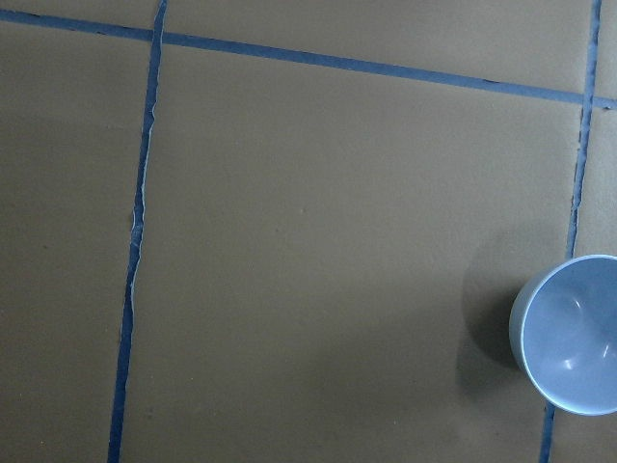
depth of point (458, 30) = 16 inches
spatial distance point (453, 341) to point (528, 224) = 5 inches
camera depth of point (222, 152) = 16 inches
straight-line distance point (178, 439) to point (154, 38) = 14 inches
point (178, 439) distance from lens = 16 inches
